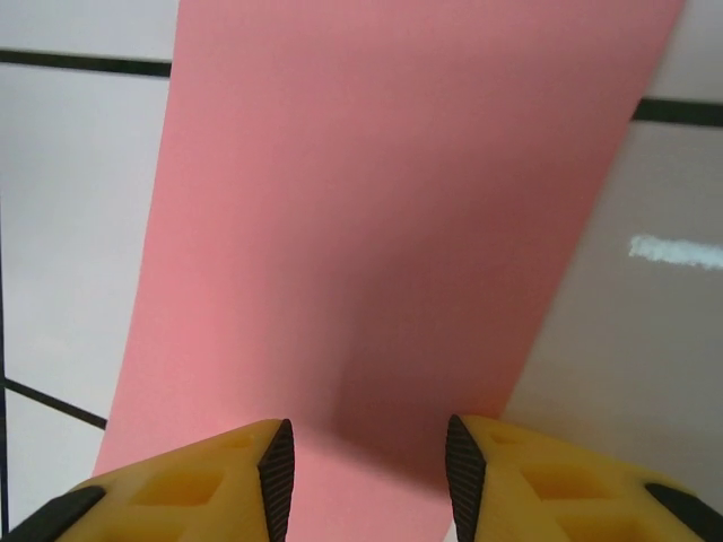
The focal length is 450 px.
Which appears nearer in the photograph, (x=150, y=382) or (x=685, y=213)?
(x=685, y=213)

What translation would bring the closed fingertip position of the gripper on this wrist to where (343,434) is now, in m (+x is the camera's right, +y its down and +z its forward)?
(-0.006, 0.003, 0.011)

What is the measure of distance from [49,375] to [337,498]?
9.9cm

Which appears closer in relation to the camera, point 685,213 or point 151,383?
point 685,213

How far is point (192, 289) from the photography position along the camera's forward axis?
11.2 cm

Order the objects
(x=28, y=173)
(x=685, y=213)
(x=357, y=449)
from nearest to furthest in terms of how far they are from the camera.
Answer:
(x=685, y=213) → (x=357, y=449) → (x=28, y=173)

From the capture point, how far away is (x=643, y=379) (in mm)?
80

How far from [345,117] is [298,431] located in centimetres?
7.3

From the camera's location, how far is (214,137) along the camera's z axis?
10.3 centimetres

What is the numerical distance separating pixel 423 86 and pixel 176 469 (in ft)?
0.263

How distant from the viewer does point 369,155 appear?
91mm

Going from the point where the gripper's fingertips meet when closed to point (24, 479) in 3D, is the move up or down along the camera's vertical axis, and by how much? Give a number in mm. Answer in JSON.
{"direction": "down", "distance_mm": 35}

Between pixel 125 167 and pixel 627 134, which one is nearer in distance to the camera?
pixel 627 134

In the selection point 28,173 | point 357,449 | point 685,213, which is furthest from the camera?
point 28,173

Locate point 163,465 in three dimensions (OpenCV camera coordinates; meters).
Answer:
(-0.032, 0.030, 0.071)

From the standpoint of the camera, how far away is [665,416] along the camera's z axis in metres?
0.080

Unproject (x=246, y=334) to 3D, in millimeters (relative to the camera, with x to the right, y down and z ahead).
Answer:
(-28, 14, 109)

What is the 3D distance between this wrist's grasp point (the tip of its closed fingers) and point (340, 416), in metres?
0.013

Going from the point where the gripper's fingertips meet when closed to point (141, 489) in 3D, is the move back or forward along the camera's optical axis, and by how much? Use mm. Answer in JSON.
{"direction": "back", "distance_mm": 29}

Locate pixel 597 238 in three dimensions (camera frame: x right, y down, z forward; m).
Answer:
(0.042, -0.007, 0.079)

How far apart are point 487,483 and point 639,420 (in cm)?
3.7

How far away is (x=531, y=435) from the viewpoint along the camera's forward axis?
0.078 metres

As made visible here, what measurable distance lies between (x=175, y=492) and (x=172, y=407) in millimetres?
55

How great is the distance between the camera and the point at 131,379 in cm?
12.5

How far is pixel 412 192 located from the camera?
0.089 meters

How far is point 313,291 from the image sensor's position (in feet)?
0.330
